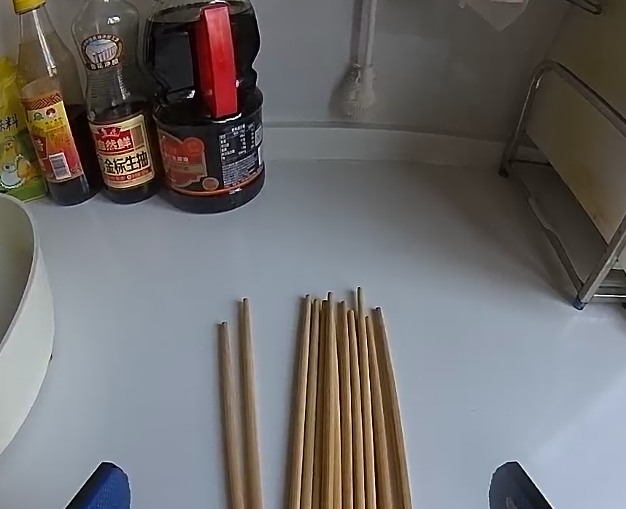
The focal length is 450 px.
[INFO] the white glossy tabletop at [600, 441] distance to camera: 27.1 centimetres
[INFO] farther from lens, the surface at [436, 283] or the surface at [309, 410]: the surface at [436, 283]
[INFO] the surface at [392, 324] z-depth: 34.3 centimetres
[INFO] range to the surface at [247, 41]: 35.3 centimetres
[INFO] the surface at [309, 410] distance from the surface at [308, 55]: 35.0 centimetres
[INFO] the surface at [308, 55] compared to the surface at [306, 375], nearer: the surface at [306, 375]
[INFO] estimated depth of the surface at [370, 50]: 42.0 centimetres
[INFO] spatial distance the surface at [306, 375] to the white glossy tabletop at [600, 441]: 23.5 centimetres
